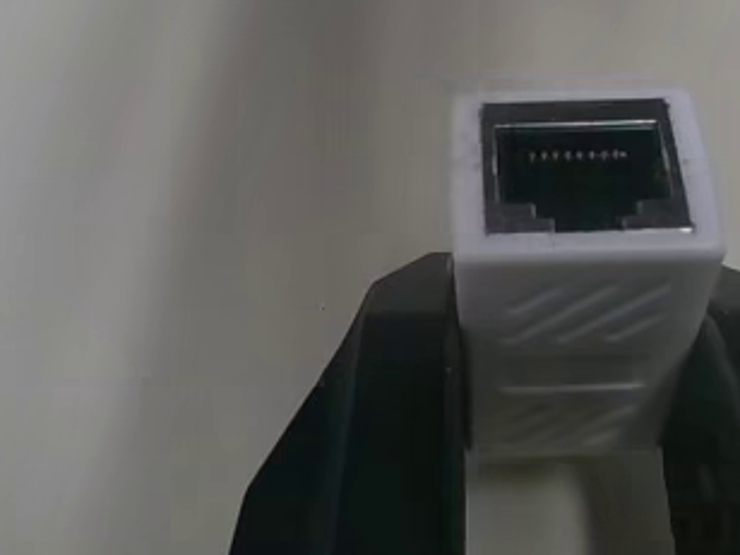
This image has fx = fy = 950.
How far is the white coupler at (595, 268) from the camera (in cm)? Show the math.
Physical size ≈ 2.1 cm
Edge pixels: (454, 279), (722, 259)
Size in pixels = sqrt((722 - 454)^2 + (279 - 259)^2) = 269 px
Distance = focal length * physical size / size in pixels = 950 * 2.1 / 269 = 7.4 cm
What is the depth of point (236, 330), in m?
0.113
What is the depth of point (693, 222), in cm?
7.3
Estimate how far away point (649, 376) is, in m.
0.082
